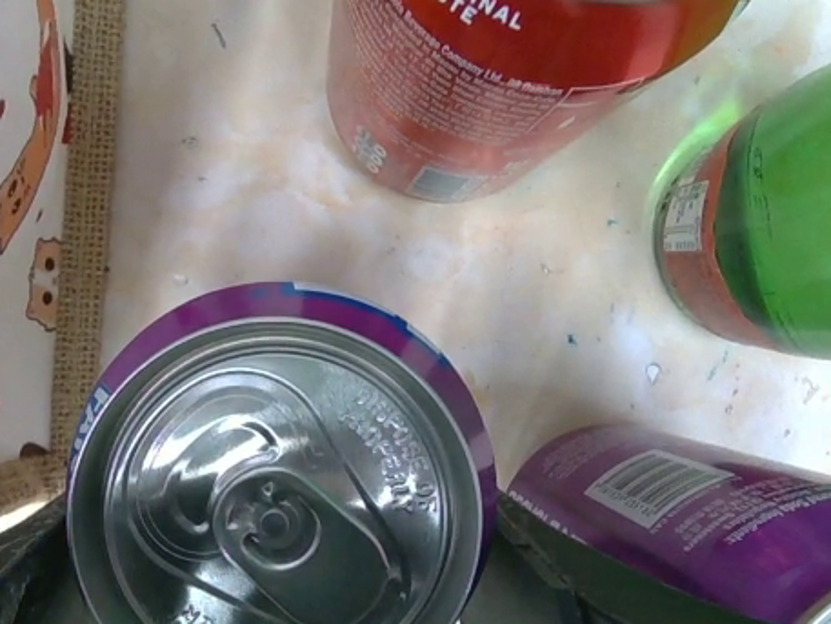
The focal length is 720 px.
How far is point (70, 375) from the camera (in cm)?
20.1
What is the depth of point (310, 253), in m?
0.203
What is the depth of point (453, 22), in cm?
9.9
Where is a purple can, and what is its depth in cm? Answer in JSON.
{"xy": [782, 544], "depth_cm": 10.4}
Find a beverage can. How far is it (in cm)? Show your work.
Position in the image: (282, 484)
Endpoints: (77, 438), (478, 571)
Span in pixels = √((478 - 77)² + (571 - 438)²) = 422 px
Physical span ≈ 6.0 cm
Distance = focal length · physical span / span in pixels = 720 · 6.0 / 422 = 10.2 cm
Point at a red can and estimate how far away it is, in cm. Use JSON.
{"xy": [477, 59], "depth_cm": 10.3}
